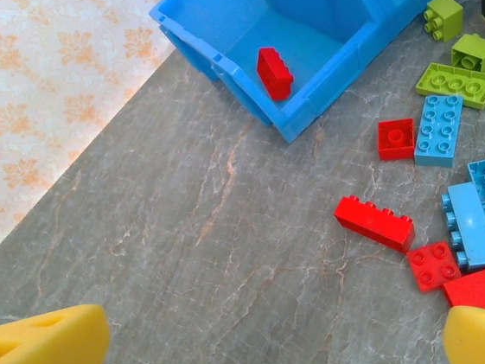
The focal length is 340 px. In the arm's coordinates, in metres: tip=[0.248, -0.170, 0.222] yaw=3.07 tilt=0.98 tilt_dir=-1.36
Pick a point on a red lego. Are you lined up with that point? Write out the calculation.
Red lego: at (392, 231)
Where the gripper would land if lowered straight down: (381, 350)
Offset right in the picture ≈ 0.025 m
Offset up in the picture ≈ 0.085 m
Picture right, in the arm's axes = (cos(yaw), sin(yaw)) = (cos(3.07), sin(3.07)) = (-0.997, 0.072)
Picture up, in the arm's axes = (-sin(yaw), cos(yaw)) = (-0.072, -0.997)
Move = offset right × picture right + offset up × picture up = 0.025 × (-0.997, 0.072) + 0.085 × (-0.072, -0.997) = (-0.031, -0.083) m
Target = tip + move = (0.248, -0.170) + (-0.031, -0.083) = (0.217, -0.253) m
Distance to move = √((-0.031)² + (-0.083)²) = 0.089 m
Lined up (within 0.02 m)? 0.089 ≥ 0.02, so no
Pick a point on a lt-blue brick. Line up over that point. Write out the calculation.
Lt-blue brick: at (441, 118)
Where the gripper would land if lowered straight down: (381, 350)
Offset right in the picture ≈ 0.082 m
Offset up in the picture ≈ 0.187 m
Picture right, in the arm's axes = (cos(yaw), sin(yaw)) = (cos(3.07), sin(3.07)) = (-0.997, 0.072)
Picture up, in the arm's axes = (-sin(yaw), cos(yaw)) = (-0.072, -0.997)
Move = offset right × picture right + offset up × picture up = 0.082 × (-0.997, 0.072) + 0.187 × (-0.072, -0.997) = (-0.095, -0.181) m
Target = tip + move = (0.248, -0.170) + (-0.095, -0.181) = (0.153, -0.351) m
Distance to move = √((-0.095)² + (-0.181)²) = 0.204 m
Lined up before moving (within 0.02 m)? 0.204 ≥ 0.02, so no
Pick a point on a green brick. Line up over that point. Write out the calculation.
Green brick: at (441, 79)
Where the gripper would land if lowered straight down: (381, 350)
Offset right in the picture ≈ 0.093 m
Offset up in the picture ≈ 0.240 m
Picture right, in the arm's axes = (cos(yaw), sin(yaw)) = (cos(3.07), sin(3.07)) = (-0.997, 0.072)
Picture up, in the arm's axes = (-sin(yaw), cos(yaw)) = (-0.072, -0.997)
Move = offset right × picture right + offset up × picture up = 0.093 × (-0.997, 0.072) + 0.240 × (-0.072, -0.997) = (-0.110, -0.233) m
Target = tip + move = (0.248, -0.170) + (-0.110, -0.233) = (0.138, -0.403) m
Distance to move = √((-0.110)² + (-0.233)²) = 0.258 m
Lined up before moving (within 0.02 m)? 0.258 ≥ 0.02, so no
